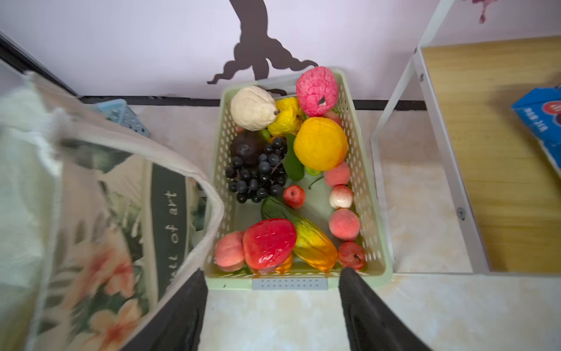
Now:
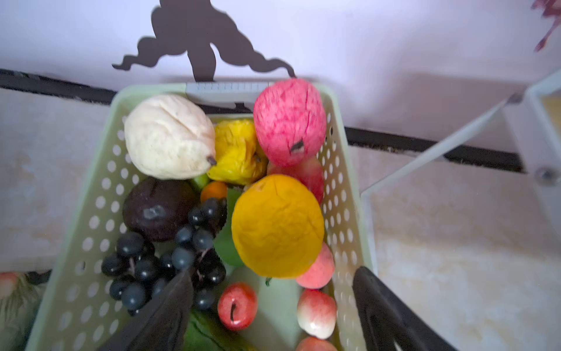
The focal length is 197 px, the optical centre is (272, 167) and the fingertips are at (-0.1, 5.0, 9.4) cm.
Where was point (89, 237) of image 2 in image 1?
[219, 165]
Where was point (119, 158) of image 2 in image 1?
[227, 123]
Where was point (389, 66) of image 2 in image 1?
[380, 52]
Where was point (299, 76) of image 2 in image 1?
[320, 66]
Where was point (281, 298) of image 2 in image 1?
[319, 194]
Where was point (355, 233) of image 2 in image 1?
[359, 152]
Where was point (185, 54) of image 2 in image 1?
[251, 67]
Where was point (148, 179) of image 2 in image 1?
[243, 131]
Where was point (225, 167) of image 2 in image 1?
[281, 122]
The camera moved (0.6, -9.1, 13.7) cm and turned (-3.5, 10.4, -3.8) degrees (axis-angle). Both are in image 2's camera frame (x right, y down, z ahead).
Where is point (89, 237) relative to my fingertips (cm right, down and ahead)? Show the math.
Same point in image 1: (219, 165)
Lens distortion: small
Without the rotation = (219, 165) rotated by (3.5, -10.4, 3.8) degrees = (179, 147)
Disparity in x = 179 - 89 = 90 px
Pixels from centre = 179 - 272 = -93 px
Depth = (focal length * move right - pixels from centre * move ahead) / disparity = (197 * 0.6 - (-93) * 13.7) / 90 = (118.2 - (-1274.1)) / 90 = 1392.3 / 90 = 15.5 cm
Right of the camera: about -14.5 cm
Down from the camera: about 5.2 cm
Offset = (right, down, depth) - fingertips = (-14.5, 5.2, 15.5) - (-0.1, 5.0, 9.4) = (-14.4, 0.2, 6.1) cm
Would the fingertips close on that exact spot? no
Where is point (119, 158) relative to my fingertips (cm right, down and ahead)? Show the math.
Same point in image 1: (227, 123)
Lens distortion: small
Without the rotation = (227, 123) rotated by (3.5, -10.4, 3.8) degrees = (190, 103)
Disparity in x = 190 - 119 = 71 px
Pixels from centre = 190 - 272 = -82 px
Depth = (focal length * move right - pixels from centre * move ahead) / disparity = (197 * 0.6 - (-82) * 13.7) / 71 = (118.2 - (-1123.4)) / 71 = 1241.6 / 71 = 17.5 cm
Right of the camera = (x - centre x) * depth / focal length = (119 - 272) * 17.5 / 197 = -13.6 cm
Down from the camera = (y - centre y) * depth / focal length = (158 - 167) * 17.5 / 197 = -0.8 cm
Offset = (right, down, depth) - fingertips = (-13.6, -0.8, 17.5) - (-0.1, 5.0, 9.4) = (-13.5, -5.8, 8.1) cm
Would the fingertips close on that exact spot? no
